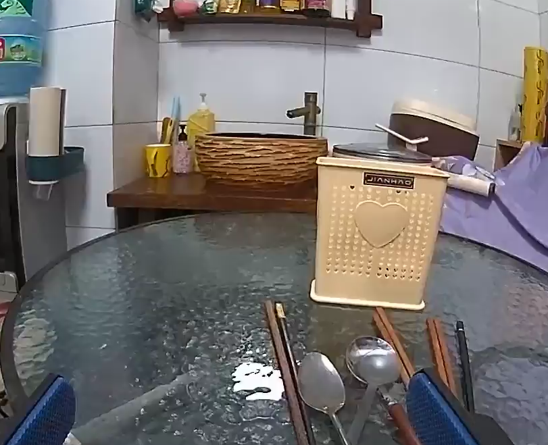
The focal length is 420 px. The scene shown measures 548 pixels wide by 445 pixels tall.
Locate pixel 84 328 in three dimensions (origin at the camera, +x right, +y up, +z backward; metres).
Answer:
(-0.188, -0.104, -0.373)

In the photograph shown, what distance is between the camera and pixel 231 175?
108.5 centimetres

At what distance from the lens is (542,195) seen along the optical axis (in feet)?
3.27

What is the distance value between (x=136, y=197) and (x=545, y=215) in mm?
1083

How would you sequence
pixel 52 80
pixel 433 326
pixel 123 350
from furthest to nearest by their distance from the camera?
1. pixel 52 80
2. pixel 433 326
3. pixel 123 350

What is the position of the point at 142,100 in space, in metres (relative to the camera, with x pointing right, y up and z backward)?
(-0.424, 0.405, -1.273)

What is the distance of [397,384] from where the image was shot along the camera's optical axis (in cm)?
31.3

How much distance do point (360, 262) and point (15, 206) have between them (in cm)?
82.3

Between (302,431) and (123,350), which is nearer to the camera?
(302,431)

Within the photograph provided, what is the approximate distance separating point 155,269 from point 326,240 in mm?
237

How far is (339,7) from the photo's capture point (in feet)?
4.16

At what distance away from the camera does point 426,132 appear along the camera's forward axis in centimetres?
119.7

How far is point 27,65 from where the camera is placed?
88.1cm

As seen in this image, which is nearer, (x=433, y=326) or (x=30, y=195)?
(x=433, y=326)

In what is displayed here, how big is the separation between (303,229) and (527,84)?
1.11 meters

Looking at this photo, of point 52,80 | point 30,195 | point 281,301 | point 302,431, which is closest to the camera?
point 302,431

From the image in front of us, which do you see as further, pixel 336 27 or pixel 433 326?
pixel 336 27

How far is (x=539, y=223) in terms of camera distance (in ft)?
2.94

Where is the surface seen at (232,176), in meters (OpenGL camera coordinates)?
(-0.109, 0.121, -1.086)

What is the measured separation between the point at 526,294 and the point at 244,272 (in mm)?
404

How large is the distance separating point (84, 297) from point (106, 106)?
773mm

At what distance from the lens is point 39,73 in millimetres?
958

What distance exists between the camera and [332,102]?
1428mm
